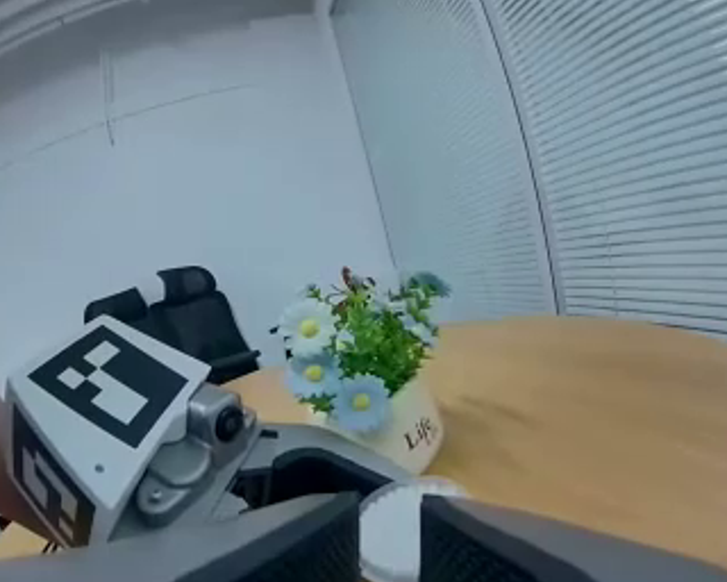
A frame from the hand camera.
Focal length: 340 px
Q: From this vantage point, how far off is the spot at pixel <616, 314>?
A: 60.3 centimeters.
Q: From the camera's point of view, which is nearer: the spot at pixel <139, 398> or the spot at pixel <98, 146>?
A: The spot at pixel <139, 398>.
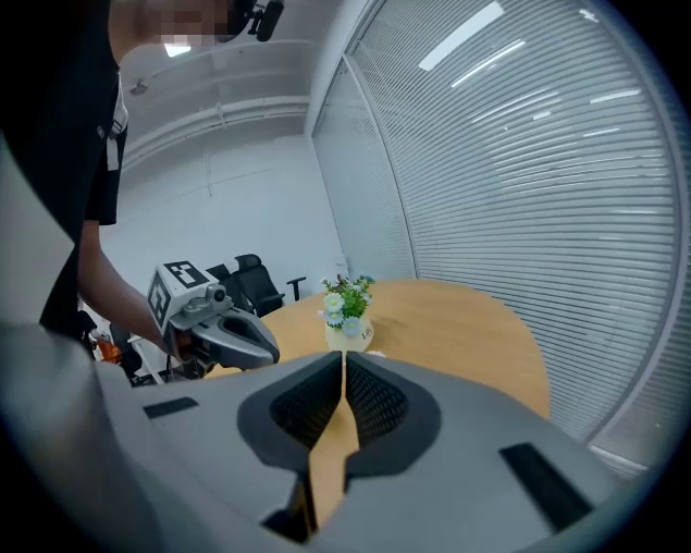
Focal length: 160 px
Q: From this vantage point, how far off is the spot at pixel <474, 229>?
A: 51.7 centimeters.
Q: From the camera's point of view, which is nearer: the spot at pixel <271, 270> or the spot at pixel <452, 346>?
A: The spot at pixel <452, 346>.
